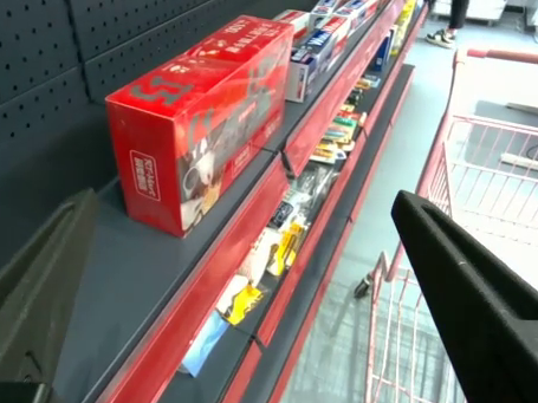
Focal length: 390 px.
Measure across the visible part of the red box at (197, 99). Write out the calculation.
Real size ≈ 13.2 cm
Endpoints: (173, 59), (240, 170)
Apparent size = sqrt((240 - 173)^2 + (170 - 59)^2) = 130 px
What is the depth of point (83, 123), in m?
0.55
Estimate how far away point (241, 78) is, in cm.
34.8
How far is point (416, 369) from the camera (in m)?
1.22
